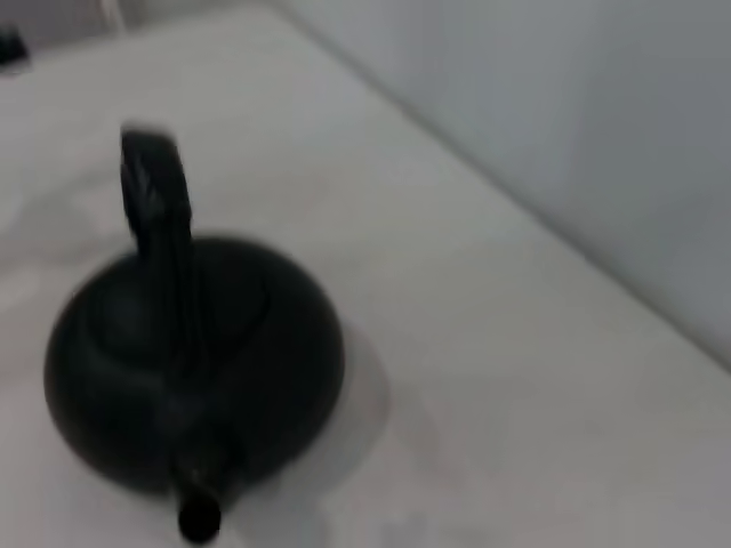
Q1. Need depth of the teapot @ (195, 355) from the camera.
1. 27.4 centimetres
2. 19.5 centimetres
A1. 1

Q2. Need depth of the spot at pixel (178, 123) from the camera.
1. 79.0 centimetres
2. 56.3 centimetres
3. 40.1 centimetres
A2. 2

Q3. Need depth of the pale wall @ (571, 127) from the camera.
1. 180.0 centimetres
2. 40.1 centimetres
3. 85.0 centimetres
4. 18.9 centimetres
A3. 2

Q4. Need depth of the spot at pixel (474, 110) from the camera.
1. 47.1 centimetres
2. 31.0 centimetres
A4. 1

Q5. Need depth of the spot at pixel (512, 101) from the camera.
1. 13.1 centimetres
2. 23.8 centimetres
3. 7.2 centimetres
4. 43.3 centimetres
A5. 4

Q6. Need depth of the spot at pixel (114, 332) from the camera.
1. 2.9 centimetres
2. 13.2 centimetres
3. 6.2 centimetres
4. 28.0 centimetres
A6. 4

